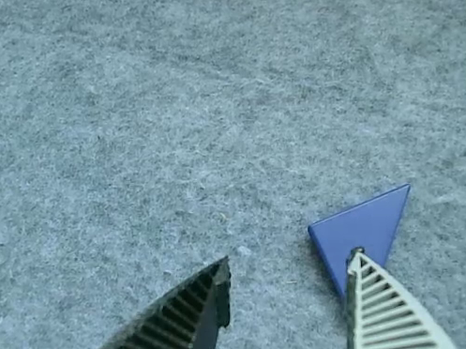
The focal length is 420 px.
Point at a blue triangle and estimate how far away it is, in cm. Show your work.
Location: (368, 224)
Endpoints: (357, 205), (385, 262)
Size in pixels = √((385 − 357)² + (262 − 205)²) = 64 px
True size ≈ 2.6 cm
Depth = focal length × true size / size in pixels = 420 × 2.6 / 64 = 17.1 cm
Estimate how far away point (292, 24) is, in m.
0.221
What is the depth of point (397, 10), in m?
0.217
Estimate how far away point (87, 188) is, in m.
0.201
